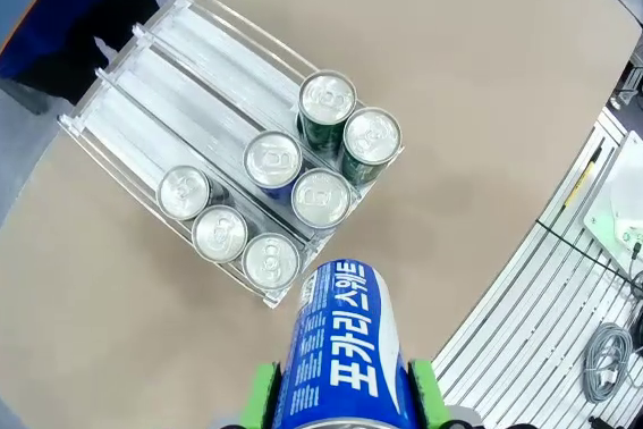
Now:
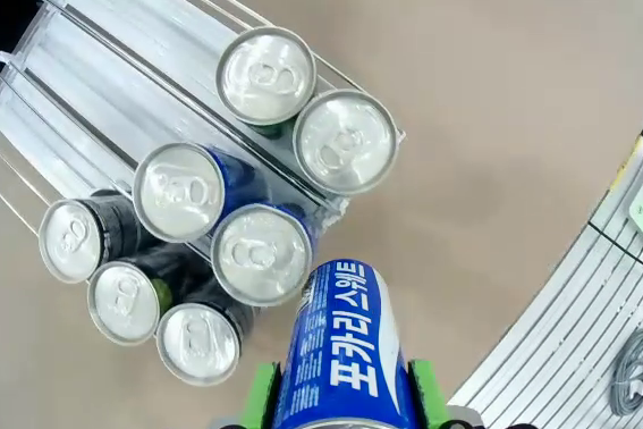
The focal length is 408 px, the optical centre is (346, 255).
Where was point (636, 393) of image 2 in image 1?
[607, 382]
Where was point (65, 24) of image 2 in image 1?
[154, 58]
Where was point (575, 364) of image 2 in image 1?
[547, 353]
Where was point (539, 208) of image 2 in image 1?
[500, 205]
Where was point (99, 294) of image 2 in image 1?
[201, 230]
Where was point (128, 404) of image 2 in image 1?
[179, 358]
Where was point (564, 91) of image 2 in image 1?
[516, 122]
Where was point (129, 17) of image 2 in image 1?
[208, 59]
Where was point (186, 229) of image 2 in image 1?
[276, 182]
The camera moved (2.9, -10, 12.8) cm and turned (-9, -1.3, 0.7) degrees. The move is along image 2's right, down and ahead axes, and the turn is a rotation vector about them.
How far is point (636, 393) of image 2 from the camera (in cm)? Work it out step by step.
Same point in image 1: (607, 382)
Lens distortion: too large to triangulate
Estimated depth ≈ 53.0 cm
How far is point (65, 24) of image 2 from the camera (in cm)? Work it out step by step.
Same point in image 1: (154, 58)
Lens distortion: too large to triangulate
Estimated depth ≈ 28.8 cm
